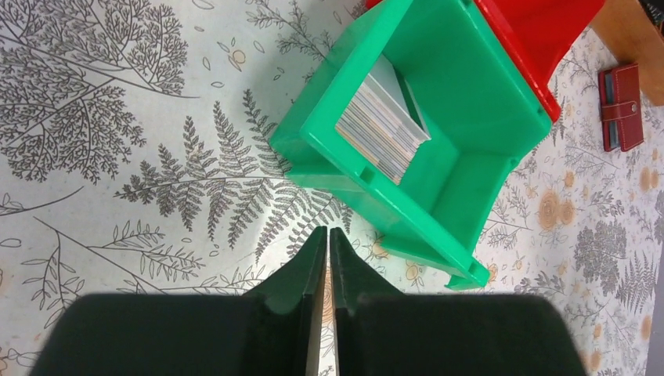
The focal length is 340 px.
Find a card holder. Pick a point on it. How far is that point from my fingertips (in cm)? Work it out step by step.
Where the fingertips would meet: at (328, 234), depth ≈ 14.9 cm
Card holder: at (622, 106), depth ≈ 41.4 cm
Ahead = object depth - fingertip depth = 41.4 - 14.9 = 26.5 cm
Right of the fingertips ≈ 36.2 cm
Down from the fingertips ≈ -12.5 cm
Straight-line distance = √(ahead² + right² + down²) = √(26.5² + 36.2² + (-12.5)²) = 46.6 cm
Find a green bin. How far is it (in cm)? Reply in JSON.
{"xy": [469, 196], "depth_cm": 25.9}
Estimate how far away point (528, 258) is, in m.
0.356
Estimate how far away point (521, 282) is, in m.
0.351
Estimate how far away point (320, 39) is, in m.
0.221
